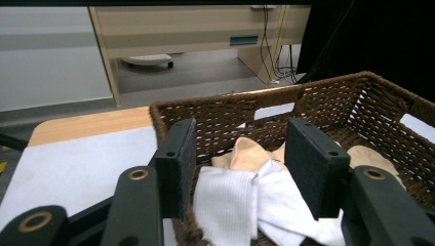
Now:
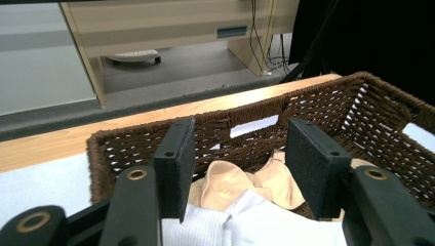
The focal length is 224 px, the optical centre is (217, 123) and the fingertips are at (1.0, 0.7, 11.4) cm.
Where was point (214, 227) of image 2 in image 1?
[244, 181]
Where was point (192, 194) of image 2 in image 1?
[221, 163]
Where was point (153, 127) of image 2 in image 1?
[197, 101]
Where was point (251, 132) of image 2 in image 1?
[271, 116]
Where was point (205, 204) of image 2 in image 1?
[234, 168]
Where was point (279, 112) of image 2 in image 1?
[295, 100]
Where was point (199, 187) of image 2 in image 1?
[227, 158]
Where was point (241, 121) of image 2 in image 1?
[264, 105]
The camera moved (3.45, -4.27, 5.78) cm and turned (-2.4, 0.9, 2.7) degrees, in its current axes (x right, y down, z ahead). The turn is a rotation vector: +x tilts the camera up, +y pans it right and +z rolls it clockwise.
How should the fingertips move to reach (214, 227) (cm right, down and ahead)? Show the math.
Match in image 1: (244, 181)
Lens distortion: small
Corrected for the turn = (244, 181) rotated by (2.4, -0.9, -2.7) degrees = (243, 170)
Parallax in y = 170 - 227 = -57 px
Pixels from centre = 170 - 123 = 47 px
Depth = (focal length × move down - pixels from centre × move ahead) / parallax = (224 × (-4.27) - 47 × 5.78) / (-57) = (-956.48 - 271.66) / (-57) = -1228.14 / (-57) = 21.5 cm
Right of the camera ≈ -0.4 cm
Down from the camera ≈ 10.2 cm
From the fingertips = (right, down, depth) - fingertips = (-0.4, 10.2, 21.5) - (1.0, 0.7, 11.4) = (-1.4, 9.5, 10.1) cm
If I closed now, would that point be between the fingertips? no
